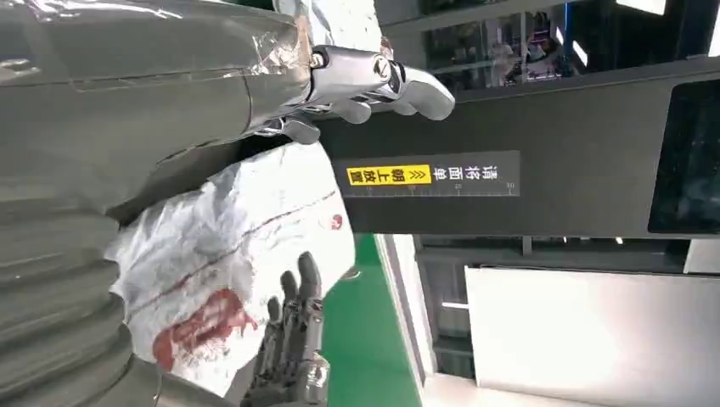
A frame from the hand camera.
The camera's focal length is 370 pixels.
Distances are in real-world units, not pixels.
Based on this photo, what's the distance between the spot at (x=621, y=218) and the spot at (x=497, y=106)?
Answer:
15.2 cm
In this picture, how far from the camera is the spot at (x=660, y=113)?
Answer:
27.4 cm
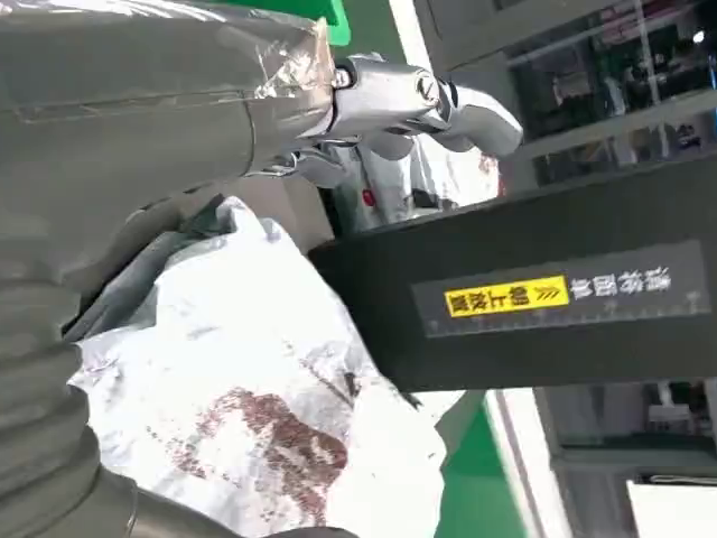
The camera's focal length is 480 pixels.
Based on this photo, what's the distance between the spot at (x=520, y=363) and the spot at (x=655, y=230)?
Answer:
13.5 cm
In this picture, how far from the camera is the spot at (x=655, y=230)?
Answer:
27.7 cm
